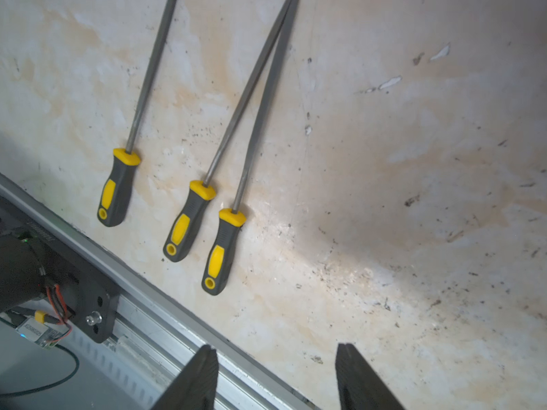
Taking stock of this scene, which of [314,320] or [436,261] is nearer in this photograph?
[436,261]

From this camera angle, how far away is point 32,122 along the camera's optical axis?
214mm

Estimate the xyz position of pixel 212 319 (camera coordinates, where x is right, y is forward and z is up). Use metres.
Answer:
(-0.050, 0.186, -0.087)

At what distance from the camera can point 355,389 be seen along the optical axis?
7.0 centimetres

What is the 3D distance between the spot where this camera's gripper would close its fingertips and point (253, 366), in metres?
0.113

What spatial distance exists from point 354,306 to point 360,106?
0.352 ft

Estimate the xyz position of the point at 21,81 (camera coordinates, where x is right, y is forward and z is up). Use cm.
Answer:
(-21.8, 20.7, 10.0)

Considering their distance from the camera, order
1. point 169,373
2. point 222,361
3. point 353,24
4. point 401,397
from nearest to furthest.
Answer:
point 353,24 < point 401,397 < point 222,361 < point 169,373

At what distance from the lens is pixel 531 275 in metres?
0.104

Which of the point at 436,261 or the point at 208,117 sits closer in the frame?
the point at 436,261

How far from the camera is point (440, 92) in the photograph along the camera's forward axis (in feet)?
0.339

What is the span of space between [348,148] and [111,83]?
0.173m

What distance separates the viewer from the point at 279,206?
14.4 centimetres

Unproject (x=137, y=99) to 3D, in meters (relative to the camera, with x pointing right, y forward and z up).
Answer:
(-0.095, 0.167, 0.069)

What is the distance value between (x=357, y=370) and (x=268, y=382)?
13.7 cm

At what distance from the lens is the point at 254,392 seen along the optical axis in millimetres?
182

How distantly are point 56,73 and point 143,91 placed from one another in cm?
9.4

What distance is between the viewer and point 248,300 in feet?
0.556

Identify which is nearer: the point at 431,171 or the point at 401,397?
the point at 431,171

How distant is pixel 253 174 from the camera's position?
0.145m

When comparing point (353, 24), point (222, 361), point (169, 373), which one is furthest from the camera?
point (169, 373)

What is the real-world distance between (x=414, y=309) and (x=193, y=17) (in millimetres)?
201

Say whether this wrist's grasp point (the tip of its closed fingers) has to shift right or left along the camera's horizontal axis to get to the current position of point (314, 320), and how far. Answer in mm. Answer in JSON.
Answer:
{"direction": "right", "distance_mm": 25}

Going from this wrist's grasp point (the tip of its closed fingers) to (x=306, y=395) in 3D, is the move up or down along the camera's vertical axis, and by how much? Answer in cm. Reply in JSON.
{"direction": "down", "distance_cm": 8.0}

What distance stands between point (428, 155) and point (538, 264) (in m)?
0.068

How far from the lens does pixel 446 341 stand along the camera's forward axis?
0.124 metres

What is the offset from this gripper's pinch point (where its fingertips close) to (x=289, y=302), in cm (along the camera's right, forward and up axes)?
(0.8, 6.3, -0.9)
